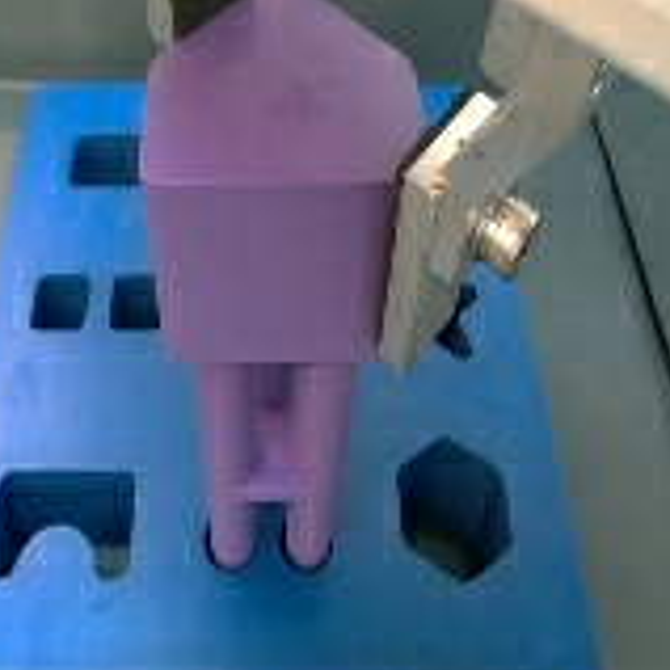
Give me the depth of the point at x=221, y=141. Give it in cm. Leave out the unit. 11.8
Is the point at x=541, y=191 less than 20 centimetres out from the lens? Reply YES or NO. NO
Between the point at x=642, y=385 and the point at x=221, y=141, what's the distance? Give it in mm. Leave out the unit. 283
